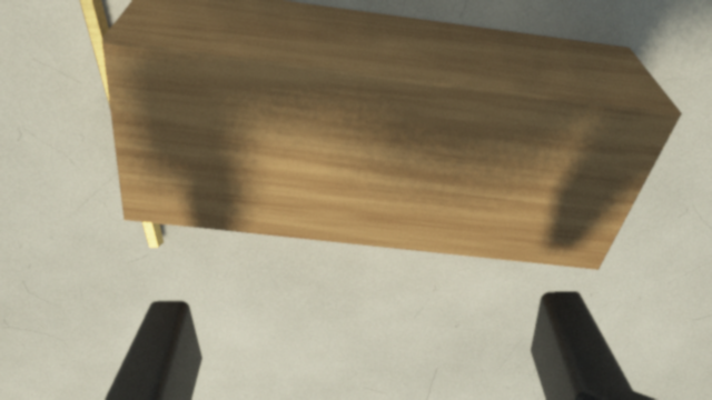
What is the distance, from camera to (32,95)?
147 mm

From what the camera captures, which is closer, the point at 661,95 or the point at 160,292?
the point at 661,95

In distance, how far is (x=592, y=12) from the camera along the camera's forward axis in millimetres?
133

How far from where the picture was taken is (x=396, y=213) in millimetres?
130

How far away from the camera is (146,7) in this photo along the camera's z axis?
0.119 meters

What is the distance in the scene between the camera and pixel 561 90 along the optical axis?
116 mm

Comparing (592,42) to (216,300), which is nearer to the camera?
(592,42)

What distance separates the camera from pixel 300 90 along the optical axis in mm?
112

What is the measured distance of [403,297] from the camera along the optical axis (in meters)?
0.189

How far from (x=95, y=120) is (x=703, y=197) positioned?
157 millimetres

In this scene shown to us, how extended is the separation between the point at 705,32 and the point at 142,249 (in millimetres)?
152

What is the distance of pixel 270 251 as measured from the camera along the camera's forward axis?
0.177 meters

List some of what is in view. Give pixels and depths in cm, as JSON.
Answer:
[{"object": "block", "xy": [379, 129], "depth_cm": 11.7}]

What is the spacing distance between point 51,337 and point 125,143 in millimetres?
113

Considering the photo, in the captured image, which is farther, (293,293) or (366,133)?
(293,293)

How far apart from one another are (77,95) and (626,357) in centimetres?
18.4

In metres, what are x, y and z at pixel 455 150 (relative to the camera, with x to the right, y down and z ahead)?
(0.019, -0.010, 0.120)

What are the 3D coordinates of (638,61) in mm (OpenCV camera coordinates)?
(60, -29, 132)
